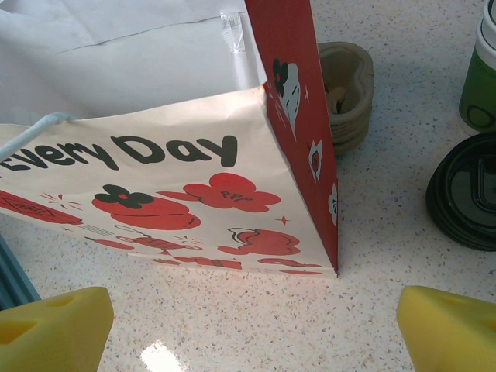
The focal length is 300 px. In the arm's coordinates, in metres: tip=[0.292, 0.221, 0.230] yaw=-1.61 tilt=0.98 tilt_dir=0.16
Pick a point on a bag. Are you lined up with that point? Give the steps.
Bag: pixel (156, 155)
Where the gripper would land if lowered vertically: (321, 334)
Error right in the picture ≈ -0.027 m
Error up in the picture ≈ 0.045 m
Picture right, in the arm's axes = (cos(yaw), sin(yaw)) = (cos(-1.61), sin(-1.61)) = (-0.039, -0.999)
Picture up, in the arm's axes = (-sin(yaw), cos(yaw)) = (0.999, -0.039)
Move = error right × picture right + error up × picture up = -0.027 × (-0.039, -0.999) + 0.045 × (0.999, -0.039) = (0.046, 0.025) m
Target = tip + move = (0.292, 0.221) + (0.046, 0.025) = (0.338, 0.246) m
Distance to move = √(0.046² + 0.025²) = 0.052 m
Lined up (within 0.02 m)? 0.052 ≥ 0.02, so no
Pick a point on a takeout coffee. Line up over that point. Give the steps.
Takeout coffee: pixel (465, 190)
Where the gripper would land if lowered vertically: (321, 334)
Error right in the picture ≈ 0.136 m
Error up in the picture ≈ 0.104 m
Picture right, in the arm's axes = (cos(yaw), sin(yaw)) = (cos(-1.61), sin(-1.61)) = (-0.039, -0.999)
Picture up, in the arm's axes = (-sin(yaw), cos(yaw)) = (0.999, -0.039)
Move = error right × picture right + error up × picture up = 0.136 × (-0.039, -0.999) + 0.104 × (0.999, -0.039) = (0.099, -0.140) m
Target = tip + move = (0.292, 0.221) + (0.099, -0.140) = (0.391, 0.081) m
Distance to move = √(0.099² + (-0.140)²) = 0.171 m
Lined up already (within 0.02 m)? 0.171 ≥ 0.02, so no
